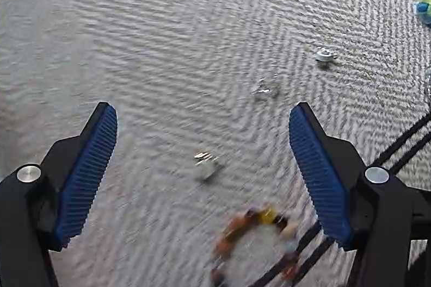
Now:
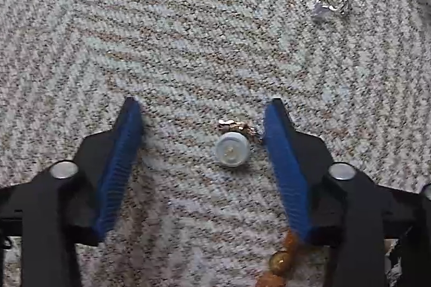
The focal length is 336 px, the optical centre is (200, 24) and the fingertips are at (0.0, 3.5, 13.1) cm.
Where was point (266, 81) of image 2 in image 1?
[223, 133]
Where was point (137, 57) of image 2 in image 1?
[150, 117]
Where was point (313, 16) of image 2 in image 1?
[254, 96]
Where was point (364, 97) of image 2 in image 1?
[282, 145]
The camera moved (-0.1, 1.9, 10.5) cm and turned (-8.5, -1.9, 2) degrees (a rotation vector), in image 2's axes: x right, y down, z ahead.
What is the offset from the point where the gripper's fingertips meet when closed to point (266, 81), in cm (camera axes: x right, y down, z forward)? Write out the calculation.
Match in image 1: (223, 133)
Lens distortion: small
With the camera's turn undone = (223, 133) rotated by (8.5, 1.9, -2) degrees = (236, 79)
Disparity in x = 236 - 266 = -30 px
Pixels from centre = 236 - 200 = 36 px
Depth = (focal length × move right - pixels from centre × move ahead) / disparity = (336 × (-0.1) - 36 × 10.5) / (-30) = (-33.6 - 378) / (-30) = -411.6 / (-30) = 13.7 cm
Right of the camera = (x - centre x) × depth / focal length = (266 - 200) × 13.7 / 336 = 2.7 cm
Down from the camera = (y - centre y) × depth / focal length = (81 - 24) × 13.7 / 336 = 2.3 cm
From the fingertips = (right, down, depth) - fingertips = (2.7, 2.3, 13.7) - (0.0, 3.5, 13.1) = (2.7, -1.2, 0.6) cm
Would the fingertips close on that exact spot? maybe
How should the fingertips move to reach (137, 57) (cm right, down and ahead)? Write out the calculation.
Match in image 1: (150, 117)
Lens distortion: too large to triangulate
Depth by eye ≈ 13.7 cm
Right of the camera = (x - centre x) × depth / focal length = (137 - 200) × 13.7 / 336 = -2.6 cm
Down from the camera = (y - centre y) × depth / focal length = (57 - 24) × 13.7 / 336 = 1.3 cm
From the fingertips = (right, down, depth) - fingertips = (-2.6, 1.3, 13.7) - (0.0, 3.5, 13.1) = (-2.6, -2.2, 0.6) cm
Would the fingertips close on that exact spot? no
